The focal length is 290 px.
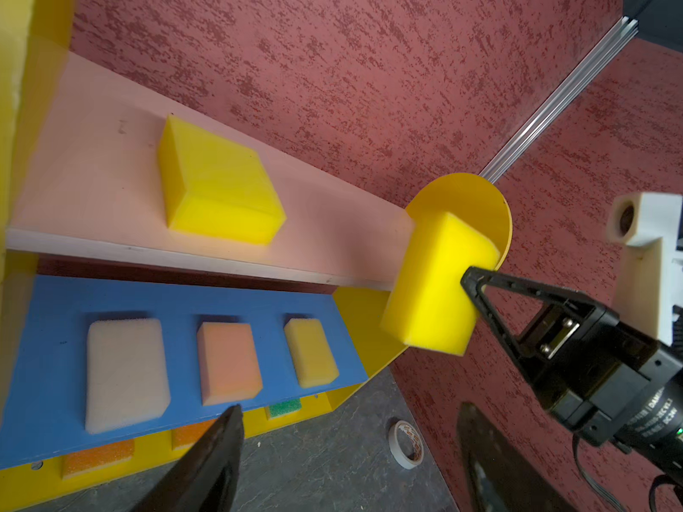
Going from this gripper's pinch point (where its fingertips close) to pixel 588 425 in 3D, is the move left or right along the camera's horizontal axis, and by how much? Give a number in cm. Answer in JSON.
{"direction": "right", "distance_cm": 13.3}

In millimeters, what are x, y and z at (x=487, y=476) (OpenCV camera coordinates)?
(39, 54, 75)

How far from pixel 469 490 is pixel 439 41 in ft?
1.792

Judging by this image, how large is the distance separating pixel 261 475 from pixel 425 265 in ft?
1.628

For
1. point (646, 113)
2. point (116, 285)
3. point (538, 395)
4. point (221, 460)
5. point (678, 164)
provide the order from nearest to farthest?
point (221, 460) < point (538, 395) < point (116, 285) < point (678, 164) < point (646, 113)

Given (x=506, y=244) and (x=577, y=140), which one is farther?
(x=577, y=140)

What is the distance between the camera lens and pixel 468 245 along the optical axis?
0.663 ft

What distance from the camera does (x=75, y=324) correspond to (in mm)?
356

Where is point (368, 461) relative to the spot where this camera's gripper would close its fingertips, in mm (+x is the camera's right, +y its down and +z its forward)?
(58, 367, 534)

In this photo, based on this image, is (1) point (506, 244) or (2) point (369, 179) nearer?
(1) point (506, 244)

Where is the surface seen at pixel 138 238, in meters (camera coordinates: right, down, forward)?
(-0.113, -0.009, 0.165)

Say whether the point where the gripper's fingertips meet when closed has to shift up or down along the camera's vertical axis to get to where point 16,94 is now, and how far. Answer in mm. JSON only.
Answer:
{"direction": "up", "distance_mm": 103}

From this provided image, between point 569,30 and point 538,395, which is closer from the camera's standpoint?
point 538,395

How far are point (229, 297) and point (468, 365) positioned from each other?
2.067 ft

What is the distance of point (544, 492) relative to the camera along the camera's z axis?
0.195ft

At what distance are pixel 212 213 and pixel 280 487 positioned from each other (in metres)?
0.506

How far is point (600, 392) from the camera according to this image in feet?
0.496

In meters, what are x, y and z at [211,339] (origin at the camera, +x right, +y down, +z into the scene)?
(-0.182, 0.109, 0.411)

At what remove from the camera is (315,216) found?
0.314 m

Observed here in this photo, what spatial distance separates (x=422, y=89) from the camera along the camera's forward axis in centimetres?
50.5

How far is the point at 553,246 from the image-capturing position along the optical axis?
2.168 feet

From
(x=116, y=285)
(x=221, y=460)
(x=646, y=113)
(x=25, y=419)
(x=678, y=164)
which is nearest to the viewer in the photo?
(x=221, y=460)

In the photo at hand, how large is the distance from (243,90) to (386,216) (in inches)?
10.38

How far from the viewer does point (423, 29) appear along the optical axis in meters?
0.430

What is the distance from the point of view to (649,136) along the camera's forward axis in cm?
56.3

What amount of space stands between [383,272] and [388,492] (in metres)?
0.534

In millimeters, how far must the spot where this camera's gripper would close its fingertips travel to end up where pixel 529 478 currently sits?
51
